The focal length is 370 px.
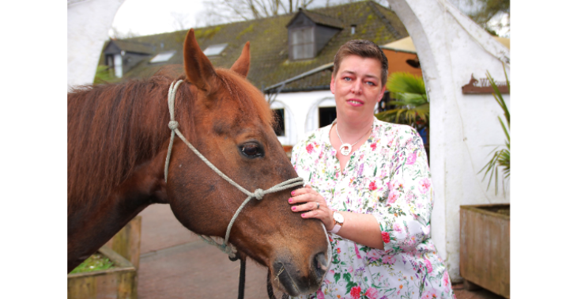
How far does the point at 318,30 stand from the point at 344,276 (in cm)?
1395

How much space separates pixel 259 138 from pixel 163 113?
15.4 inches

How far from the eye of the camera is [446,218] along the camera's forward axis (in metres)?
3.78

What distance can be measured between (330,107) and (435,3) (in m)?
9.40

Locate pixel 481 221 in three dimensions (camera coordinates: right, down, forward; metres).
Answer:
(1.85, 0.69, 3.52)

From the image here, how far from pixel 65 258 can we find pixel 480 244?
139 inches

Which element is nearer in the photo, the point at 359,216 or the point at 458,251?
the point at 359,216

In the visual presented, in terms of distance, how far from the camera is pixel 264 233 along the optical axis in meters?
1.37

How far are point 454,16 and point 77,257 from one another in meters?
3.78

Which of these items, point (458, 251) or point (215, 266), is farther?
point (215, 266)

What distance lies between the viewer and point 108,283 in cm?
315

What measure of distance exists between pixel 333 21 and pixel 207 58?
1459cm

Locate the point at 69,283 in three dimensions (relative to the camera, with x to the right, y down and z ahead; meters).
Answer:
(-1.75, 1.07, 2.94)

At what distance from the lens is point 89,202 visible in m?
1.43

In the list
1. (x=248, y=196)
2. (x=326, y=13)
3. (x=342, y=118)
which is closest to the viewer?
(x=248, y=196)

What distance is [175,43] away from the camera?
65.6ft

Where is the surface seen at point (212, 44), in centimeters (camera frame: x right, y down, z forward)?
(-379, -520, 1828)

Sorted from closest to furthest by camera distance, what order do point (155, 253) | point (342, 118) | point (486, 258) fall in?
point (342, 118) < point (486, 258) < point (155, 253)

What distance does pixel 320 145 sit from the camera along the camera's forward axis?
71.1 inches

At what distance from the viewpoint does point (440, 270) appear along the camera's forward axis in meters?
1.56

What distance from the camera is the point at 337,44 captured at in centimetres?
1434

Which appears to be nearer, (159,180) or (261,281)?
(159,180)

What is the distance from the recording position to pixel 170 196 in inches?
56.8
